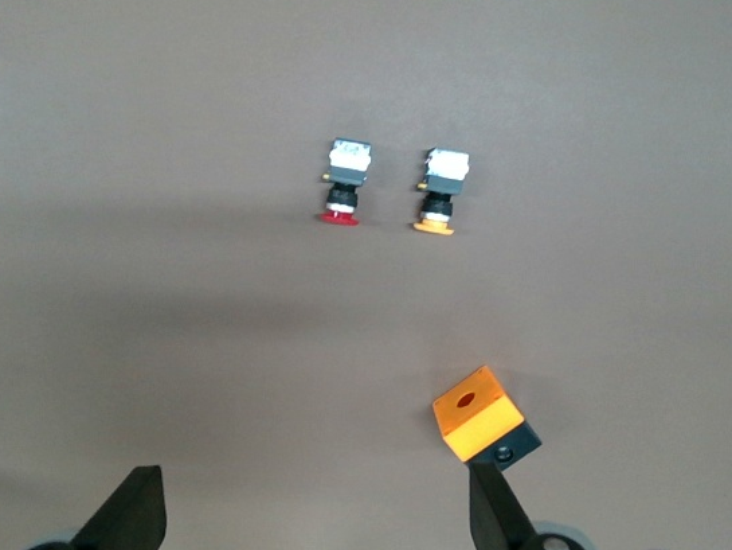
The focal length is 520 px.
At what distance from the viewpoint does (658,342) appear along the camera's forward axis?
554 millimetres

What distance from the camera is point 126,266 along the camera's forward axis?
52.3 centimetres

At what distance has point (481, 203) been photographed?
0.517m

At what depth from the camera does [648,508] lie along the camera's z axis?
60.1 cm

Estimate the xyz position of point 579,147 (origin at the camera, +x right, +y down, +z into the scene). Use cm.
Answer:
(20.6, -12.3, 50.7)

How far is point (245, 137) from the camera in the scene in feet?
1.630

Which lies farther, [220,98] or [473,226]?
[473,226]

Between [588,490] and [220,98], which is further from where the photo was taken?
[588,490]

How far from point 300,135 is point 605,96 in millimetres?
291

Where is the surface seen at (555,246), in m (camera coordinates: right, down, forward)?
(0.190, -0.028, 0.528)

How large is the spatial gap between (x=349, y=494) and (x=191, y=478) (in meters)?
0.181

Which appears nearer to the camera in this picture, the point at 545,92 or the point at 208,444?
the point at 545,92

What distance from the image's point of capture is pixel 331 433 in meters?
0.570

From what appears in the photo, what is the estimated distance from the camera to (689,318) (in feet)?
1.800

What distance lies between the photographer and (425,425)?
0.570m

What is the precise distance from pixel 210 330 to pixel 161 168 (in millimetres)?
170

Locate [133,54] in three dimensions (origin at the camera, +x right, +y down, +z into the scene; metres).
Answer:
(-0.217, -0.205, 0.478)

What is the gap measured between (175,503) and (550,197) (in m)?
0.530

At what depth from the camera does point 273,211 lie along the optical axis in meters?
0.514

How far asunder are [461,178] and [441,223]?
0.149 ft

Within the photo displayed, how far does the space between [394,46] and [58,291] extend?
0.416 metres
